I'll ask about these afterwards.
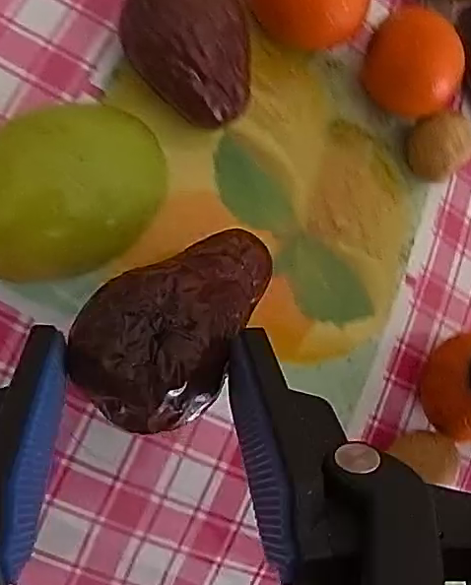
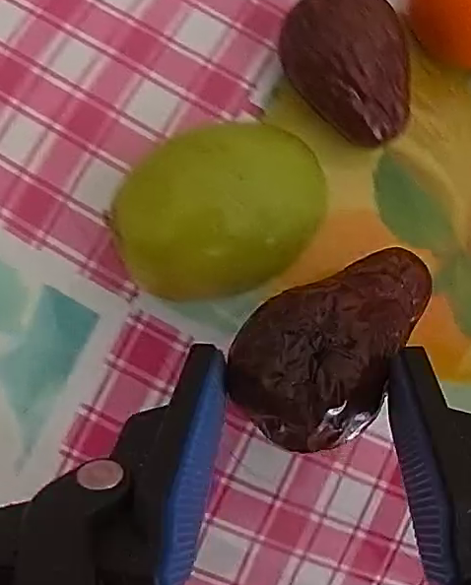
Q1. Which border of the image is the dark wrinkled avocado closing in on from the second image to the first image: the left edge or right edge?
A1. left edge

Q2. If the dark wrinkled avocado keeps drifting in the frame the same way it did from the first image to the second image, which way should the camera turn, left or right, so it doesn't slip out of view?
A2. right

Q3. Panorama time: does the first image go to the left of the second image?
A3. no

